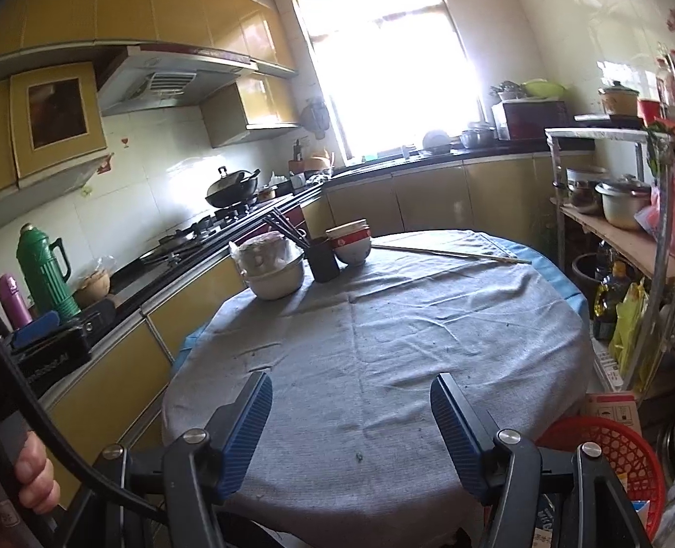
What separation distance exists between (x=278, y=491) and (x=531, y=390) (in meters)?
0.319

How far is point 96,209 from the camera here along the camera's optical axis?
3.257ft

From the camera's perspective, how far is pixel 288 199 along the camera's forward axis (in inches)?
57.01

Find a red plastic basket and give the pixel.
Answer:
(609, 451)

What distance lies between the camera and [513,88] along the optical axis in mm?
1413

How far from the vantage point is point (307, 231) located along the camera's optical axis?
1.582m

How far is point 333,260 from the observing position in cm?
79.6

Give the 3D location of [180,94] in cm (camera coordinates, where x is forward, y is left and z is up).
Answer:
(127.9, 86.1, 100.1)

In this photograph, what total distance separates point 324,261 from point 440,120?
6.060 feet

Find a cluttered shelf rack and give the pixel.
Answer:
(663, 245)

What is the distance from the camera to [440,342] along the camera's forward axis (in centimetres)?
43.6

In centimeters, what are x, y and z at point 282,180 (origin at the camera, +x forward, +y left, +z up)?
(204.8, 39.1, 66.1)

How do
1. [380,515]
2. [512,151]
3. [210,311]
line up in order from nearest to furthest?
[380,515] < [210,311] < [512,151]

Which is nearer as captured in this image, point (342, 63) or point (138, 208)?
point (138, 208)

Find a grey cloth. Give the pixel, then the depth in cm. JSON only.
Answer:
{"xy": [383, 343], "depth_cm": 47.9}

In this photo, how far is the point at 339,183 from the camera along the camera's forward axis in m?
1.831

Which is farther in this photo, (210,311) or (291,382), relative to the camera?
(210,311)

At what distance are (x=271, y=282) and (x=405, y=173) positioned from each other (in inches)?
48.81

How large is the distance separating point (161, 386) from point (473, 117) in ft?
7.996

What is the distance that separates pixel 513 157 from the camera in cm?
139.6
